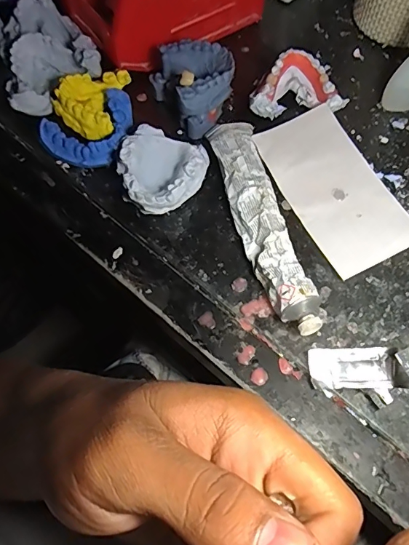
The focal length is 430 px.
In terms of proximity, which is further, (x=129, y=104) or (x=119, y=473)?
(x=129, y=104)

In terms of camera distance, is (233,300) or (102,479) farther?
(233,300)

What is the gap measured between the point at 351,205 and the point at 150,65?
8.71 inches

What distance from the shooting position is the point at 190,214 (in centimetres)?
33.7

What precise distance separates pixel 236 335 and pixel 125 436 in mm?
166

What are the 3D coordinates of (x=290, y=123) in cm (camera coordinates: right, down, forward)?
(7.4, -12.7, 35.8)

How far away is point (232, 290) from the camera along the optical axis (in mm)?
310

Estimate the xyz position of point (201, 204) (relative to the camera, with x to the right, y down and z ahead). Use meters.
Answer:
(-0.002, -0.053, 0.339)

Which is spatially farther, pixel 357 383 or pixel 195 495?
pixel 357 383

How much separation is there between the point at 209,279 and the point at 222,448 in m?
0.18

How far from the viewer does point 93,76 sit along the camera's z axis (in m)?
0.37

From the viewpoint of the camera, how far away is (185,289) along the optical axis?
31.4 centimetres

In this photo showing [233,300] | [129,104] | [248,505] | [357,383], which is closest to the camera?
[248,505]

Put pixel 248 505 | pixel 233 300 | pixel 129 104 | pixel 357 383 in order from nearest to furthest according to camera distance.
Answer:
pixel 248 505 < pixel 357 383 < pixel 233 300 < pixel 129 104

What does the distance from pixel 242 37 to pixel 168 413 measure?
393 millimetres

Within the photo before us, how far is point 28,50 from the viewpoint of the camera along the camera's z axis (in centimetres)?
37.1

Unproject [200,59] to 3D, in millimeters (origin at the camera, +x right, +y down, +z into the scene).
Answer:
(-3, -180, 361)

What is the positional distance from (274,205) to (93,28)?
0.22 metres

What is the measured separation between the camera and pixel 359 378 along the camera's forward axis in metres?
0.27

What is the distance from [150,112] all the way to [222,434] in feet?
1.04

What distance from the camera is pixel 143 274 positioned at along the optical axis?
0.32 m

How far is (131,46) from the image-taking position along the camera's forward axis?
368 mm

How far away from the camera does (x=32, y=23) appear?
38.7 cm
